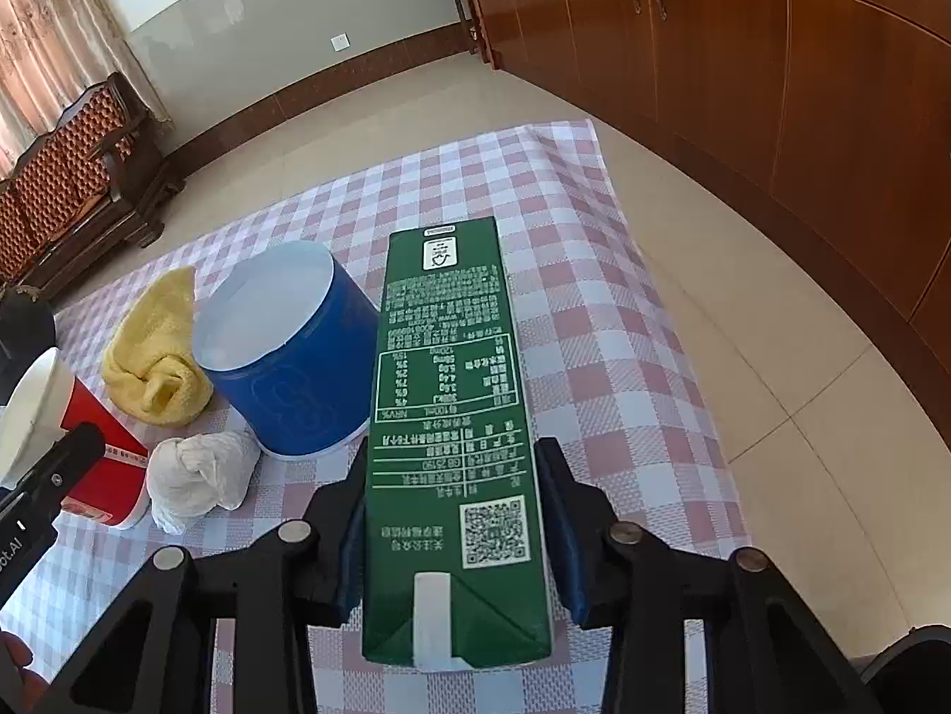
Q1. Planning a pinch grasp on the green carton: how wide is it? Report lengths in centimeters. Answer in JSON.
A1. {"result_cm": 3.7}

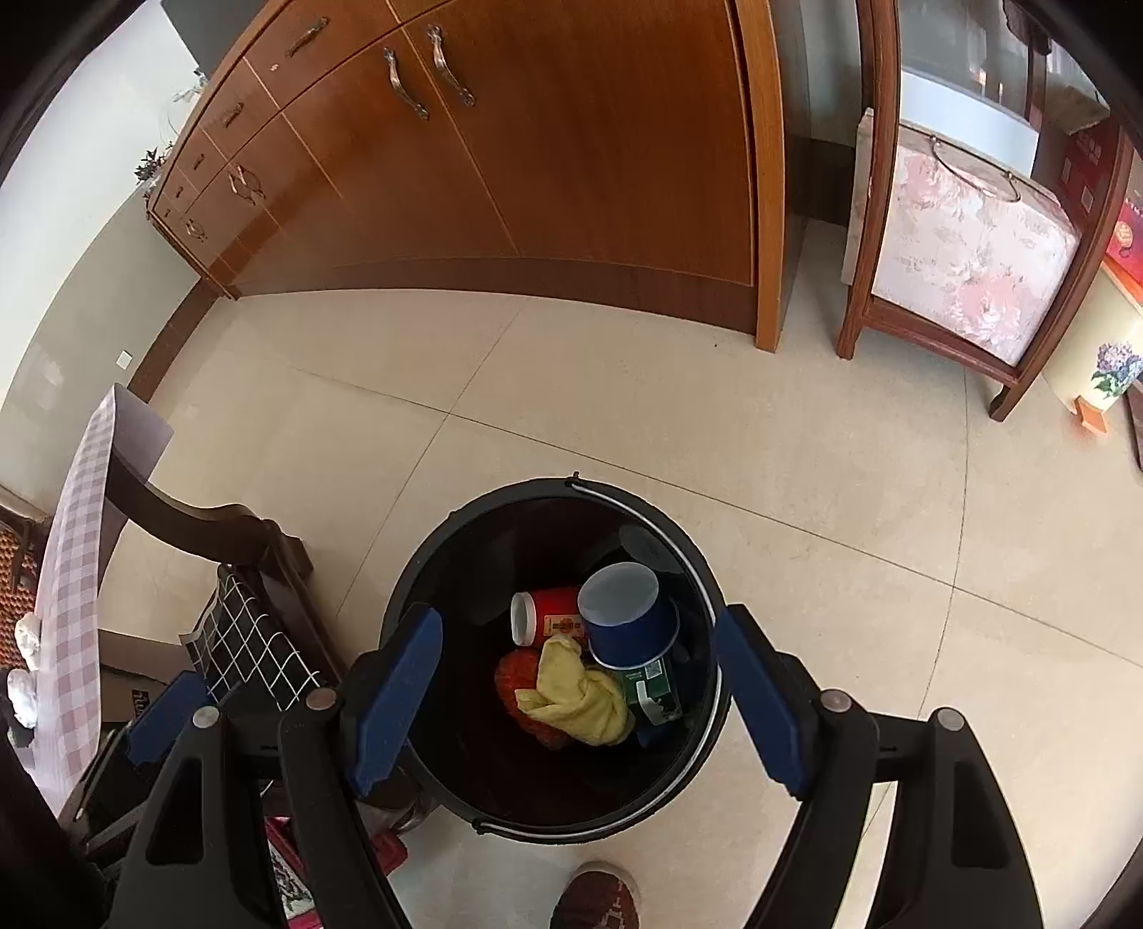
Q2. Planning a pinch grasp on the blue cup: how wide is it? Report lengths in centimeters. Answer in JSON.
A2. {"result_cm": 7.1}

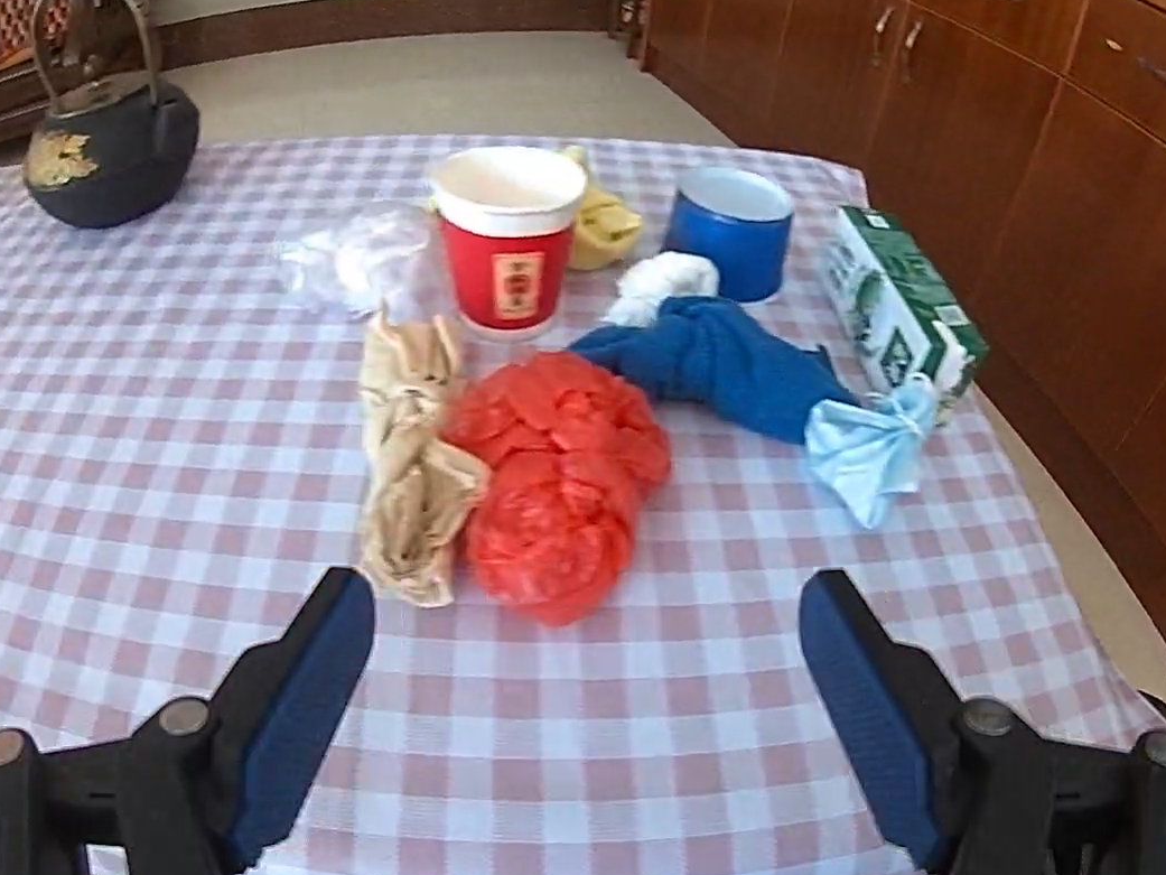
Q3. Planning a pinch grasp on the red bag located at column 570, row 440: how wide is it? Report lengths in centimeters. Answer in JSON.
A3. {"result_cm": 7.6}

